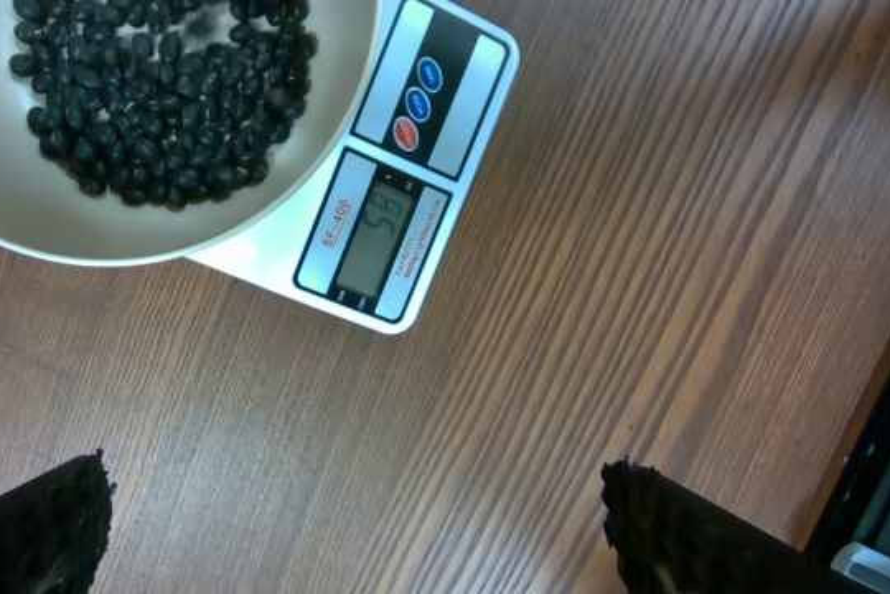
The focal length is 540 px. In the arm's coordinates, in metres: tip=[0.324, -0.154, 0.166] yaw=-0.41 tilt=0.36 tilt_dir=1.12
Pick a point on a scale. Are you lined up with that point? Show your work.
Scale: pixel (345, 249)
Where the gripper would land: (362, 332)
Gap right in the picture: about -0.008 m
Gap up in the picture: about 0.042 m
Picture right, in the arm's axes = (cos(yaw), sin(yaw)) = (cos(-0.41), sin(-0.41)) = (0.917, -0.399)
Picture up, in the arm's axes = (-sin(yaw), cos(yaw)) = (0.399, 0.917)
Move = gap right * picture right + gap up * picture up = -0.008 * (0.917, -0.399) + 0.042 * (0.399, 0.917) = (0.009, 0.042) m
Target = tip + move = (0.324, -0.154) + (0.009, 0.042) = (0.333, -0.112) m
Distance to move = sqrt(0.009^2 + 0.042^2) = 0.043 m
Lined up (within 0.02 m)? 0.043 >= 0.02, so no
